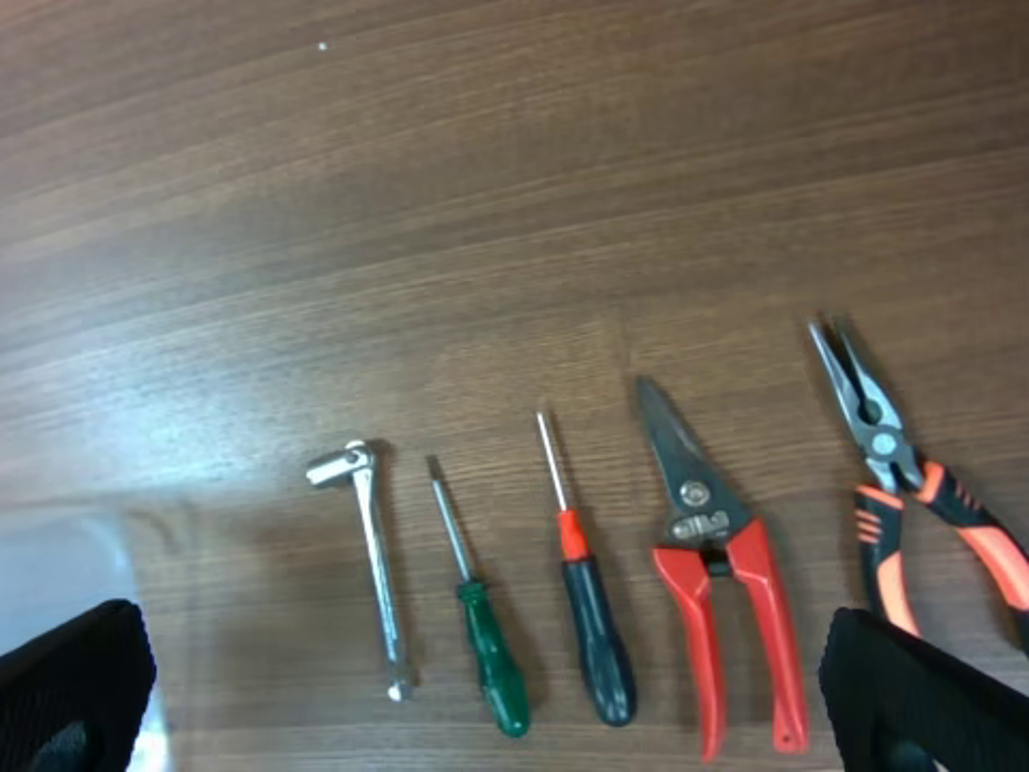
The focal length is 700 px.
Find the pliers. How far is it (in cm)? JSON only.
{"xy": [714, 545], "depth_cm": 31.1}
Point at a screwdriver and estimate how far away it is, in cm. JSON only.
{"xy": [605, 663], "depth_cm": 31.1}
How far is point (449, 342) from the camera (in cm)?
35.7
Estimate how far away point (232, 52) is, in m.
0.399
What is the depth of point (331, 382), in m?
0.371
